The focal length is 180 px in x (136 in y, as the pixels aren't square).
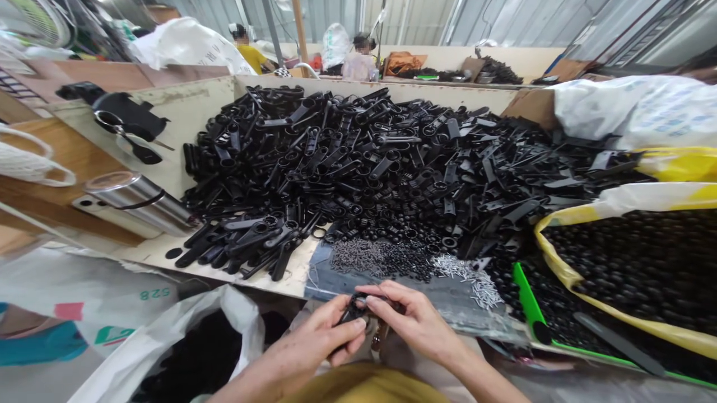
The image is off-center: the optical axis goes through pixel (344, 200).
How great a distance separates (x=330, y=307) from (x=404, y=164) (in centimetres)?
39.4

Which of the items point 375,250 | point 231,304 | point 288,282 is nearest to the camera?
point 288,282

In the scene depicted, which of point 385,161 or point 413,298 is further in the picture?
point 385,161

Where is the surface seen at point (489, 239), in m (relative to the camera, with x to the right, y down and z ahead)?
(0.294, 0.104, 0.359)

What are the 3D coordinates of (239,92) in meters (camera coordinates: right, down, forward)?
(-0.308, -0.415, 0.514)

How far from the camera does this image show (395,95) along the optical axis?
462 mm

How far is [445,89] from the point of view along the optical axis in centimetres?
43.9

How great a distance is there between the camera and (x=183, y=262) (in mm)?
338

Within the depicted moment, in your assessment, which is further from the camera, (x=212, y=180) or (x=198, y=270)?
(x=212, y=180)

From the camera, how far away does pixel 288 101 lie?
0.430 metres

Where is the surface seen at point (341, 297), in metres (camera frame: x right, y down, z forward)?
(-0.006, 0.195, 0.266)

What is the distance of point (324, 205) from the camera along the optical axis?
1.401 ft

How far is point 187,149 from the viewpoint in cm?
41.9

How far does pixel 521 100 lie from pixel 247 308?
3.069ft

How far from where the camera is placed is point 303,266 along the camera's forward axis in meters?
0.349

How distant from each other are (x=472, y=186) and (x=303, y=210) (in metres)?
0.392

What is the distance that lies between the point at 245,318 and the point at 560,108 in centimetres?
98.7

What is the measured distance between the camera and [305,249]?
0.379 m

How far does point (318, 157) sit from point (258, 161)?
176mm

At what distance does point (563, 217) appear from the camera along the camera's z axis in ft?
1.044

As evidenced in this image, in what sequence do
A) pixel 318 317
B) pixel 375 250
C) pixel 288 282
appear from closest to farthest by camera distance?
pixel 318 317 → pixel 288 282 → pixel 375 250

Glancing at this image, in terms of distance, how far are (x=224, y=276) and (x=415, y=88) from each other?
0.703m
